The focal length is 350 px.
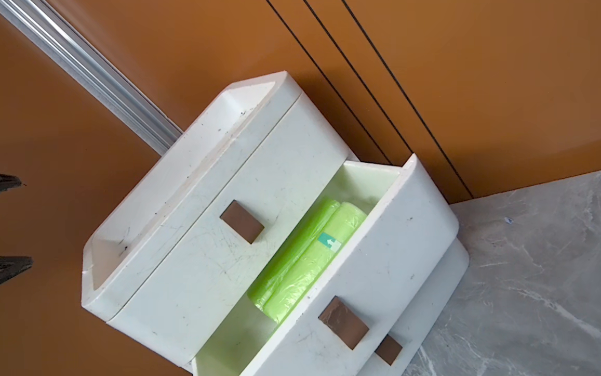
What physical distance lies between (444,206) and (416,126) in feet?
0.46

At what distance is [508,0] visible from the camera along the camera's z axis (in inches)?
11.60

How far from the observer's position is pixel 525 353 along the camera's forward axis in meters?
0.26

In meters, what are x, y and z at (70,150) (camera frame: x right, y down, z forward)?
(-0.352, -0.050, 0.581)

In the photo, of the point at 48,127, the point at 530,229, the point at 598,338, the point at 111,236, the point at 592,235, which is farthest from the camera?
the point at 48,127

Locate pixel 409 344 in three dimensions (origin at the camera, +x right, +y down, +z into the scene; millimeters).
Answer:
(107, 144, 323)

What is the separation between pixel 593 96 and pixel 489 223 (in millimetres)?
145

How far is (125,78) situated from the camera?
61.9 cm

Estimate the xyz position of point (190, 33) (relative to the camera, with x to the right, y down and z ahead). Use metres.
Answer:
(-0.140, -0.183, 0.487)

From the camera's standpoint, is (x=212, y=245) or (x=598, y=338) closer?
(x=598, y=338)

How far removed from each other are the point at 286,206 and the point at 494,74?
0.23 m

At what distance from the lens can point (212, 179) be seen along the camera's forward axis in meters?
0.32

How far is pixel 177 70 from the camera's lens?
55.2 centimetres

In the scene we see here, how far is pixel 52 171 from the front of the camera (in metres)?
0.56

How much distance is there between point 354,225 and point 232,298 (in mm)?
135

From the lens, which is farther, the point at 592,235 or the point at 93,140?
the point at 93,140

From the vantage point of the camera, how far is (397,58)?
0.37m

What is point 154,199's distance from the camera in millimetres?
433

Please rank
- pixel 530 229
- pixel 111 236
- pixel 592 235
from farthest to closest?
1. pixel 111 236
2. pixel 530 229
3. pixel 592 235

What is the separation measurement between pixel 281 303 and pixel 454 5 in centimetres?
30.4

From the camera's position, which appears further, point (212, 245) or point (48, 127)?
point (48, 127)

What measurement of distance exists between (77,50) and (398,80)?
1.660 ft

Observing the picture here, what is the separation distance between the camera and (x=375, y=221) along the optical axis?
0.909 feet
